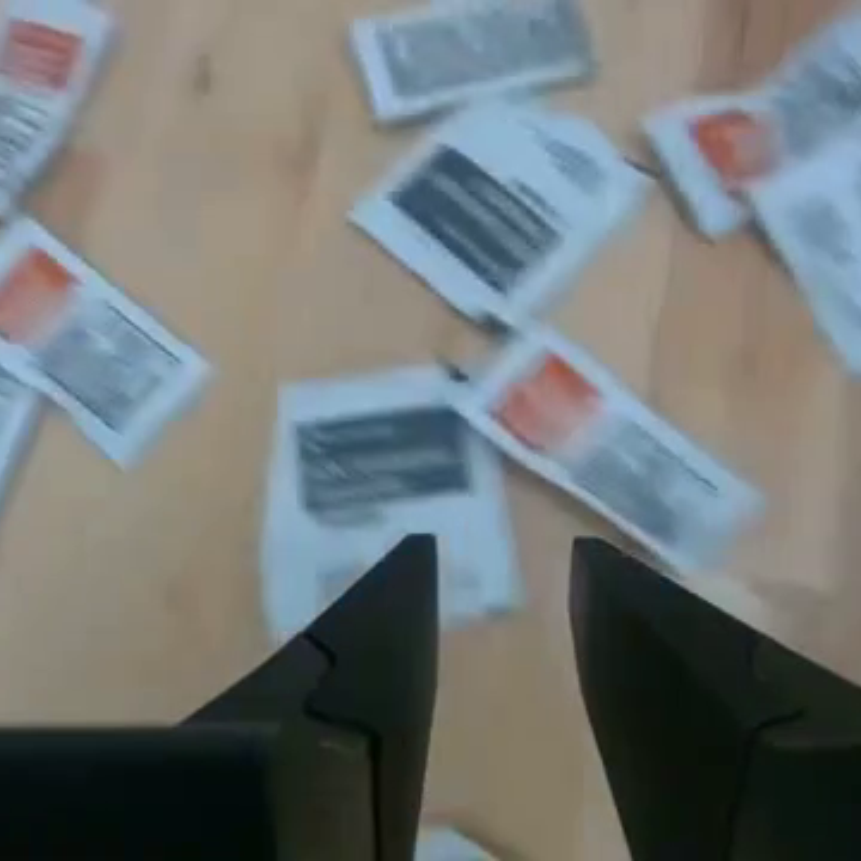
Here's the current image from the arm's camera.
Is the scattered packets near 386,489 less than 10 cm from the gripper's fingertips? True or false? true
